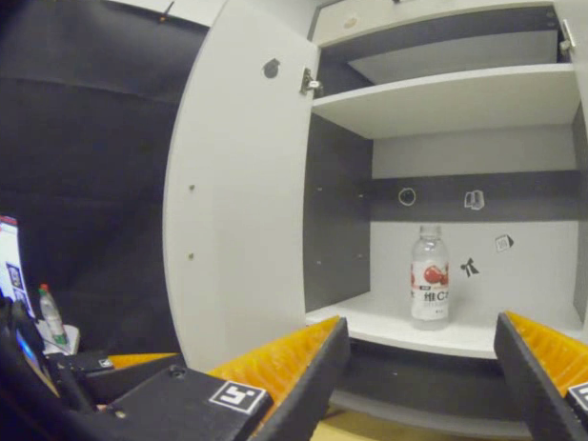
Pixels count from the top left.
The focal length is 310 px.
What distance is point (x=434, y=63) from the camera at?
About 54.8 centimeters.
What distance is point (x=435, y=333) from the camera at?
About 44.3 centimeters.
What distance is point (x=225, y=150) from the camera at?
About 43.7 centimeters.
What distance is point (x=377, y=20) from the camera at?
About 45.6 centimeters.
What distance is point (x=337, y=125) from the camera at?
About 64.2 centimeters.
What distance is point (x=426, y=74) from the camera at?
About 61.1 centimeters.
